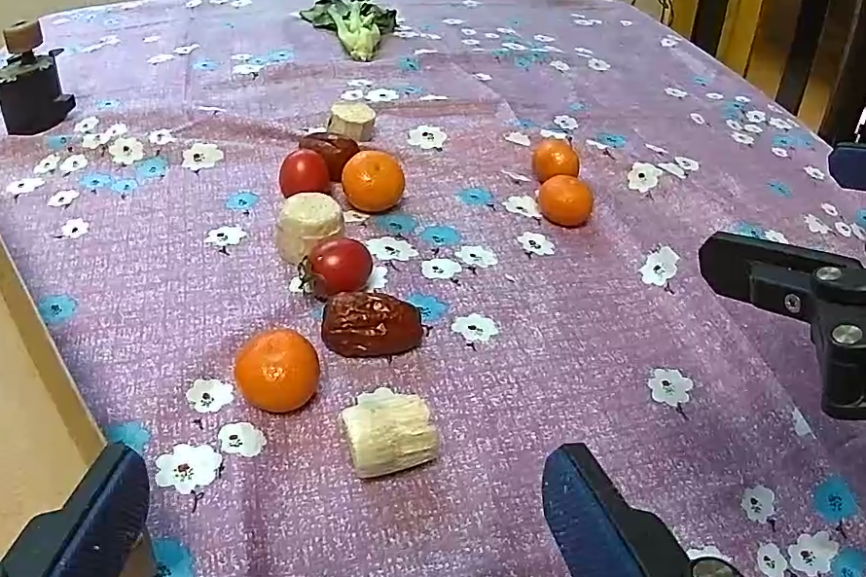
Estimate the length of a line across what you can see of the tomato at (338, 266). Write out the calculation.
Actual size ≈ 3.4 cm
Edges: (304, 275), (372, 258)
Apparent size = √((372 - 304)² + (275 - 258)²) = 70 px
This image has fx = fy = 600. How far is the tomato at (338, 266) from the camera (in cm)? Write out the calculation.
Distance = focal length · actual size / apparent size = 600 · 3.4 / 70 = 29.1 cm
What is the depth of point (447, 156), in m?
0.400
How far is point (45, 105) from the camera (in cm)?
44.0
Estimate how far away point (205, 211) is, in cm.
35.2
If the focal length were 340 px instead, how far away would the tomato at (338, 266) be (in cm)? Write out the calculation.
Distance = focal length · actual size / apparent size = 340 · 3.4 / 70 = 16.5 cm
